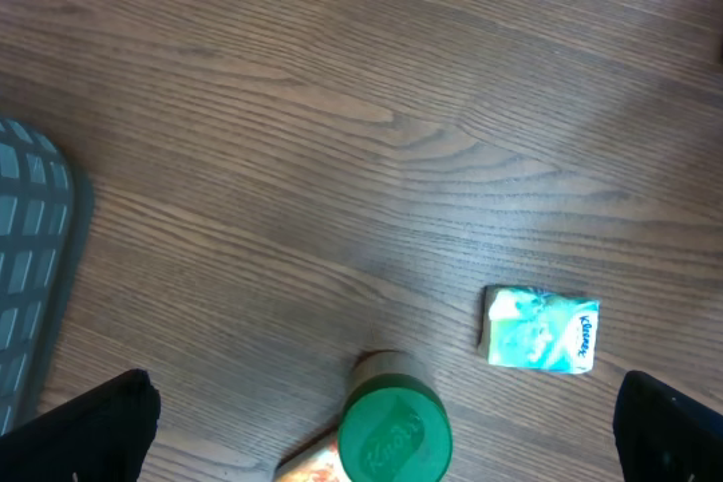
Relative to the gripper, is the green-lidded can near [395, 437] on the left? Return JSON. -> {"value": false}
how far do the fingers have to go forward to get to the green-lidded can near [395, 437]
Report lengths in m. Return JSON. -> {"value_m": 0.097}
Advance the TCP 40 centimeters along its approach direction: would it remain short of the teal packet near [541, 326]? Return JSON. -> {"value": false}
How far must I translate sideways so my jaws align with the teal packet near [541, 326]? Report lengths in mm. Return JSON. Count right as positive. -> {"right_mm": 118}
